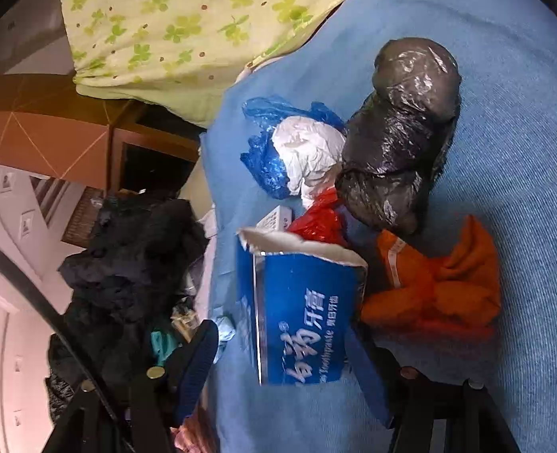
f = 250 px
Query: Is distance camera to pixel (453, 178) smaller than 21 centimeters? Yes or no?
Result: yes
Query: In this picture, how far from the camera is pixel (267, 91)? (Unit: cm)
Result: 43.6 centimeters
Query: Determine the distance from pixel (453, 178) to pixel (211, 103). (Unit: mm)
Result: 952 millimeters
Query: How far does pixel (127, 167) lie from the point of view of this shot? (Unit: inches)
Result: 34.5 inches
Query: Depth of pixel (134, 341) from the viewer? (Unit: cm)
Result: 45.7 centimeters
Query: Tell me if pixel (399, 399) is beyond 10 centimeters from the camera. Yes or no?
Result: no
